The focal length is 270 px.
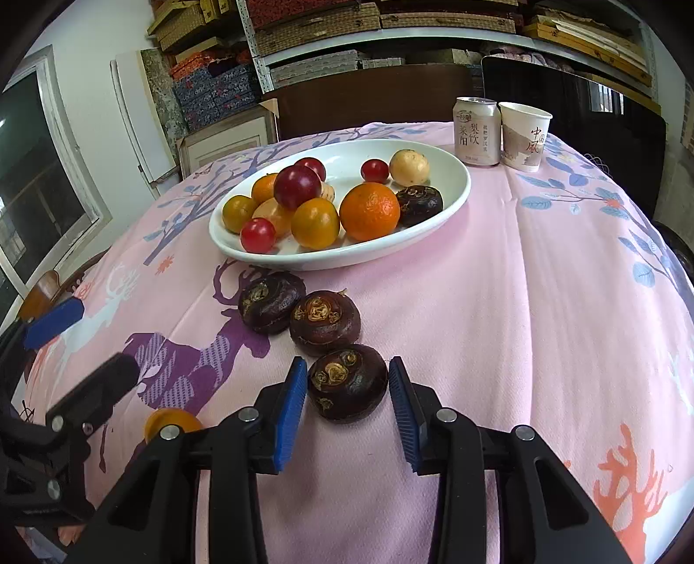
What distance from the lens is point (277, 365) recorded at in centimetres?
15.2

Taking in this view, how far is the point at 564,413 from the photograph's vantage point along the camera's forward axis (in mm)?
89

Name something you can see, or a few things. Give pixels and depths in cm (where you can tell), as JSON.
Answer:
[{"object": "small yellow-orange fruit", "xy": [172, 420]}, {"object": "white plate", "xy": [453, 163], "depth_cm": 24.1}, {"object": "drink can", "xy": [475, 131], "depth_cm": 26.7}, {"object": "paper cup", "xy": [523, 136], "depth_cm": 24.0}]

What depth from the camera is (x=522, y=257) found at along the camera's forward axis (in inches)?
6.73

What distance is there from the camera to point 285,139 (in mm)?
1078

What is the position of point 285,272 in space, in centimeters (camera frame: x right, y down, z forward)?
(-4.1, -0.6, 17.8)

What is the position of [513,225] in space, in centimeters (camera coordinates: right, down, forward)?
(14.4, -5.1, 20.0)

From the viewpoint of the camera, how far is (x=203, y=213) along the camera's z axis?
346 mm

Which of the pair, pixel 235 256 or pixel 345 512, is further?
pixel 235 256

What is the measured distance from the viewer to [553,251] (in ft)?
0.54

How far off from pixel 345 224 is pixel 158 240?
0.32 meters

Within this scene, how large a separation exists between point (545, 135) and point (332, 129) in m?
0.96

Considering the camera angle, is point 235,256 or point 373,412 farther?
point 235,256

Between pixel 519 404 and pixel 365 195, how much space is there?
162mm

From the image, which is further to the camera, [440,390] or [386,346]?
[386,346]

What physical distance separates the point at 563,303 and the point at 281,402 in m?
0.17

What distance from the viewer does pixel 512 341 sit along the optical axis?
128 mm

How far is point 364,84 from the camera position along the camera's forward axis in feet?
2.85
